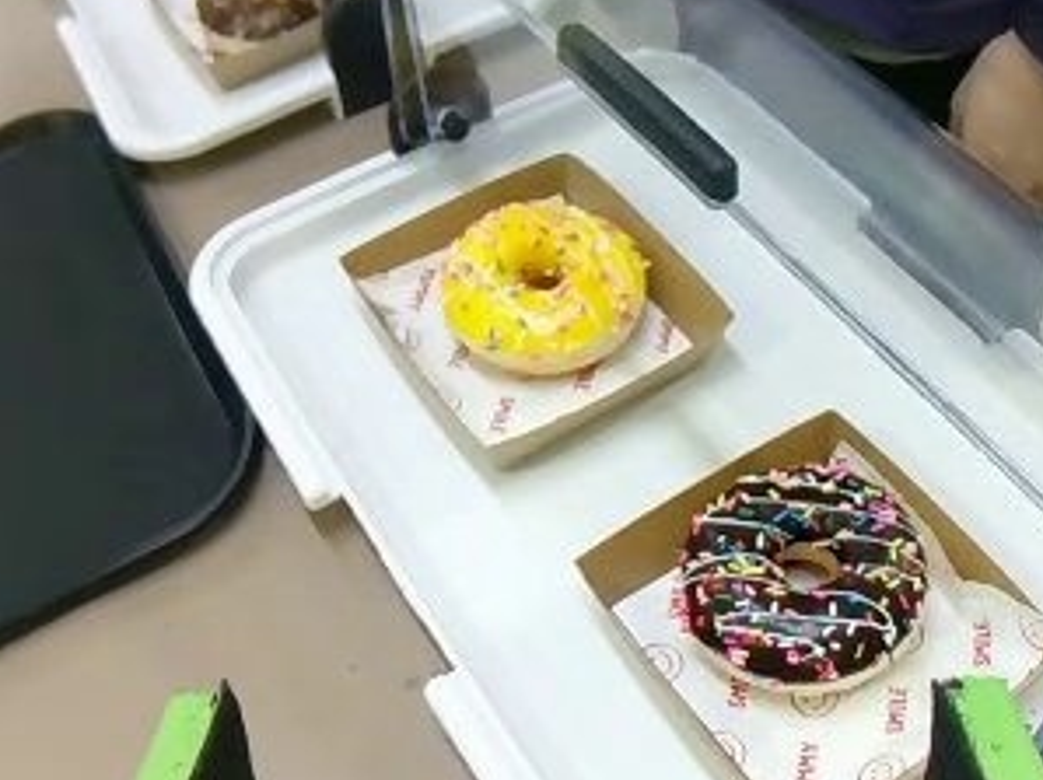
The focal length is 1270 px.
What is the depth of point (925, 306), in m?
0.384
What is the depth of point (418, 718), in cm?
45.9
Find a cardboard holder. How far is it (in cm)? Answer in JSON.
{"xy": [680, 288], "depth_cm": 57.2}
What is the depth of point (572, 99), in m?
0.682
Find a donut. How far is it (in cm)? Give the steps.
Position in the image: (820, 515)
Edges: (680, 575), (925, 575)
Apparent span = 925 - 680 = 245 px
Actual span: about 9.1 cm
Depth = focal length * actual span / apparent span = 1270 * 9.1 / 245 = 47.2 cm
